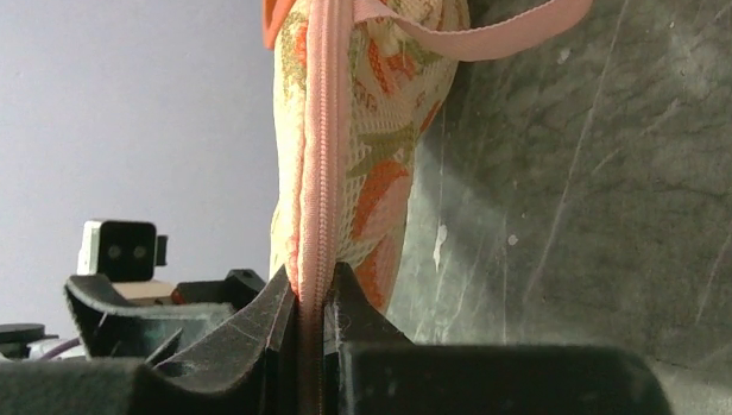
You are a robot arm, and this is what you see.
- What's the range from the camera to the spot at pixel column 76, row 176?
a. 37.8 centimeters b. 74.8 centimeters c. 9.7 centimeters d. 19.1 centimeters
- b. 74.8 centimeters
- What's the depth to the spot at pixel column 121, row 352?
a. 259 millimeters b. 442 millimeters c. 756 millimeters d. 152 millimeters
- a. 259 millimeters
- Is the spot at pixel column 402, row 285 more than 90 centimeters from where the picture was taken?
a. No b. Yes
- a. No
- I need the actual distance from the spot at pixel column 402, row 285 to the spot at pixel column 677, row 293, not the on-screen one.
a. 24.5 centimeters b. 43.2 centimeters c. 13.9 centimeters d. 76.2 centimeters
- a. 24.5 centimeters
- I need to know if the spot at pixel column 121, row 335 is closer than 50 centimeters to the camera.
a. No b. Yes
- b. Yes
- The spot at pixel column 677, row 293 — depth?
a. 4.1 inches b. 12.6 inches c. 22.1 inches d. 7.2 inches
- d. 7.2 inches
